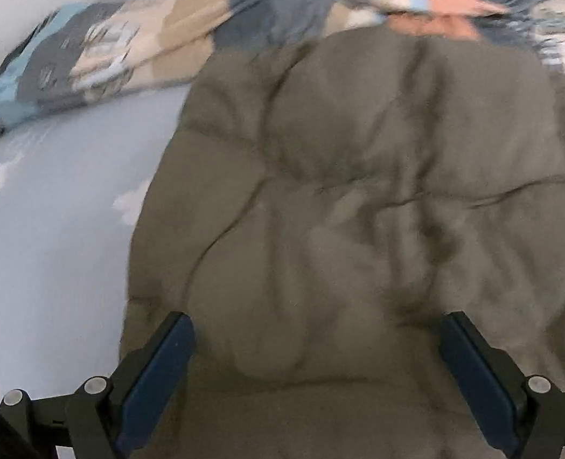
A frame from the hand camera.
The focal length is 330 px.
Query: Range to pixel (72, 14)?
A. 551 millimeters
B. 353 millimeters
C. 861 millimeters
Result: A. 551 millimeters
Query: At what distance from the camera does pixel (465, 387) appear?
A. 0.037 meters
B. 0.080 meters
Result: B. 0.080 meters
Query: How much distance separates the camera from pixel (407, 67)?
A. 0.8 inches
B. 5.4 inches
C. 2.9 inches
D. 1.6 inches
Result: B. 5.4 inches
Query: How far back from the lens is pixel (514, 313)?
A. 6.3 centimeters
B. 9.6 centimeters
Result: B. 9.6 centimeters
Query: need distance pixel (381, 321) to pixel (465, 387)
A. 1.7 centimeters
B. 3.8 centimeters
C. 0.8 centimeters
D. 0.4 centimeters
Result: B. 3.8 centimeters
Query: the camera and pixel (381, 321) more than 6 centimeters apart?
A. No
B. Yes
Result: B. Yes
